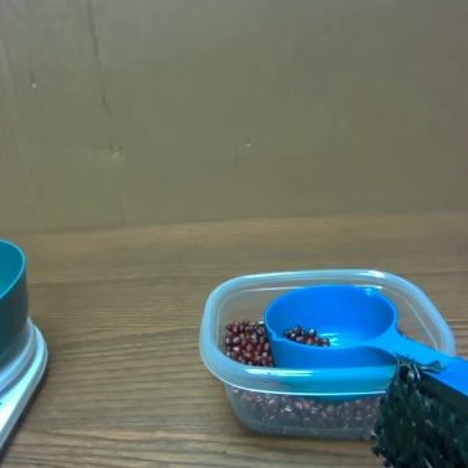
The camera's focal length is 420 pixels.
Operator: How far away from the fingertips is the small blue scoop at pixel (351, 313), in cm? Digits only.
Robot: 26.0
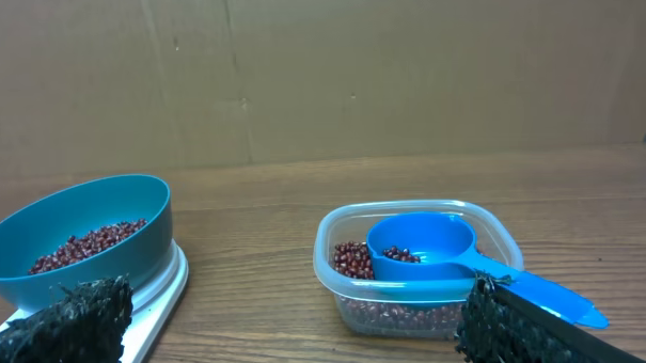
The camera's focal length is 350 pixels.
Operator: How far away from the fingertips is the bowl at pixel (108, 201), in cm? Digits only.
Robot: 38.4
